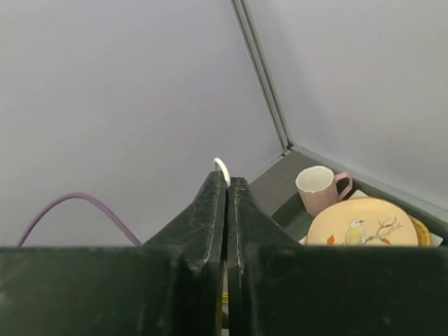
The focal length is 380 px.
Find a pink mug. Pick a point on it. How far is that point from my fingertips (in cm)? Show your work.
Where the fingertips would meet: pixel (227, 182), depth: about 14.9 cm
Pink mug: pixel (316, 181), depth: about 85.3 cm
Forward = object depth - fingertip depth = 85.3 - 14.9 = 70.4 cm
Right of the fingertips: about 18.5 cm
Down from the fingertips: about 8.2 cm
Straight-line distance = sqrt(forward^2 + right^2 + down^2) = sqrt(70.4^2 + 18.5^2 + 8.2^2) = 73.3 cm
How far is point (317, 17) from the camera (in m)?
0.791
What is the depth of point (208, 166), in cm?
105.9
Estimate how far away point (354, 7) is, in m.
0.701
